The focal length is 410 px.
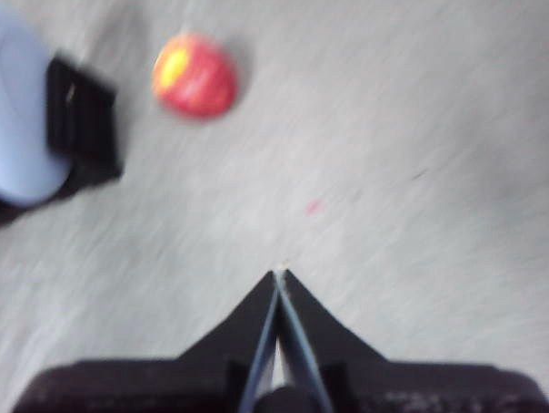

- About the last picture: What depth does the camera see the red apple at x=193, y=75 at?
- ~14.1 in.
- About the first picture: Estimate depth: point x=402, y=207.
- ~12.4 in.
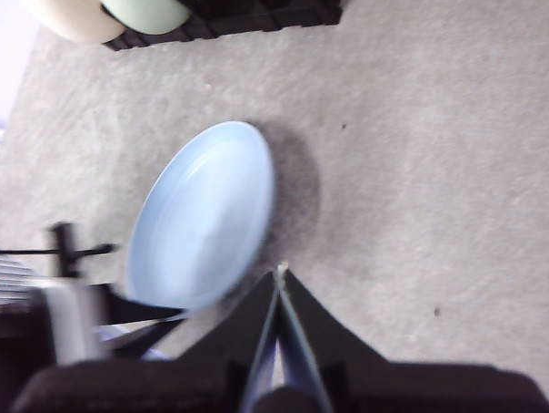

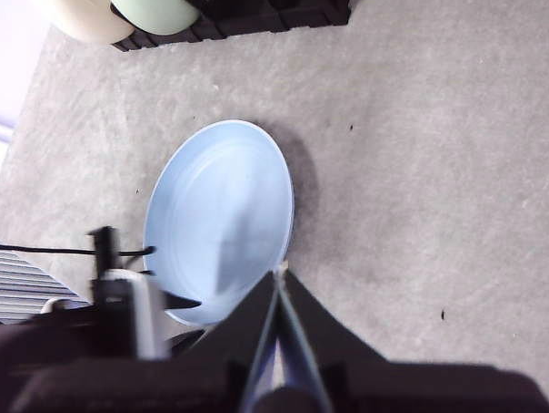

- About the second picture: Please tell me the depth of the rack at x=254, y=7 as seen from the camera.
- ~16.2 in.
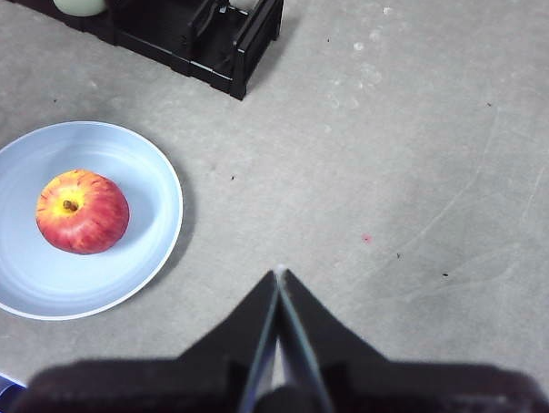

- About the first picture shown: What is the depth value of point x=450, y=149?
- ~12.3 in.
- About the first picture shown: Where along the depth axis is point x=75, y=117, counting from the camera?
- ~16.2 in.
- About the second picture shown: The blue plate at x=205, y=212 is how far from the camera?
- ~17.1 in.
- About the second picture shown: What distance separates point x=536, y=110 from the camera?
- ~10.5 in.
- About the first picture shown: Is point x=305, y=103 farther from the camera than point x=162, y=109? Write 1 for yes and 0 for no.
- 0
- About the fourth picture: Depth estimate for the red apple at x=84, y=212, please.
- ~13.5 in.
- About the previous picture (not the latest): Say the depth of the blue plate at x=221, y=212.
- ~16.9 in.
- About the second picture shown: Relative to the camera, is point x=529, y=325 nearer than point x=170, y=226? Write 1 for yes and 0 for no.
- 1
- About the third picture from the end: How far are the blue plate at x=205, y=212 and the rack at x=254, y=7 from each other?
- ~8.4 in.
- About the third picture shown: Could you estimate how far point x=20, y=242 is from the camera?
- ~28.0 in.
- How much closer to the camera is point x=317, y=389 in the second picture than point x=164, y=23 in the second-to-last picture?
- 14.6 in.
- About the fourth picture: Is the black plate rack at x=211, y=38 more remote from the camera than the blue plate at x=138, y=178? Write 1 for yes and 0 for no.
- 1
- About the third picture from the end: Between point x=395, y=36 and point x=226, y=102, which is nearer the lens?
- Point x=395, y=36.
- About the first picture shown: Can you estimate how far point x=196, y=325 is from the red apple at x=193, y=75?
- ~8.6 in.
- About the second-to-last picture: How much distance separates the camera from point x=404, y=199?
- ~12.2 in.
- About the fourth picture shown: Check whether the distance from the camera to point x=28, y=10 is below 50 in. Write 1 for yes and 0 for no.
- 1
